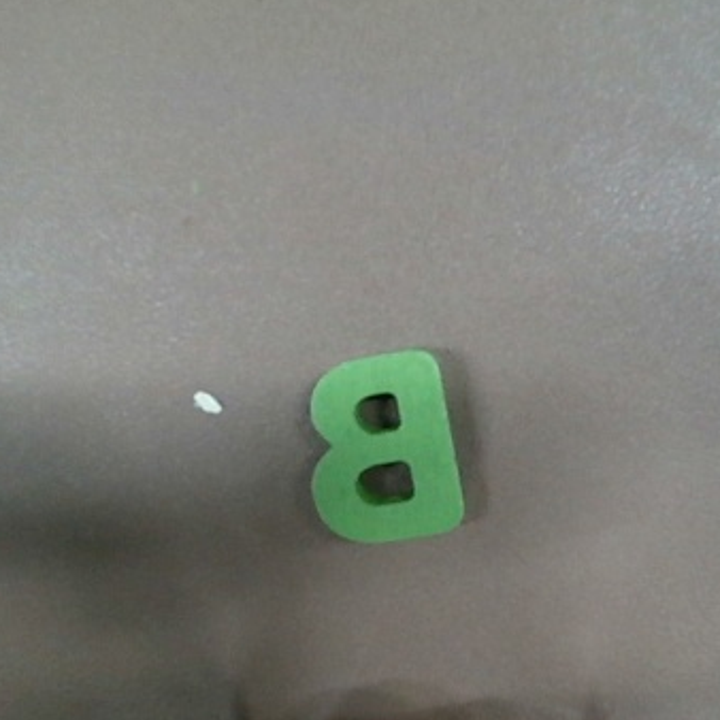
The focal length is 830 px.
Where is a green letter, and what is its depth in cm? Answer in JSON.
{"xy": [388, 484], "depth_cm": 14.3}
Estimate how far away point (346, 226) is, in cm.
13.8
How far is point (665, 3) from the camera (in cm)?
13.1
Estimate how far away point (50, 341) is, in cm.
14.2
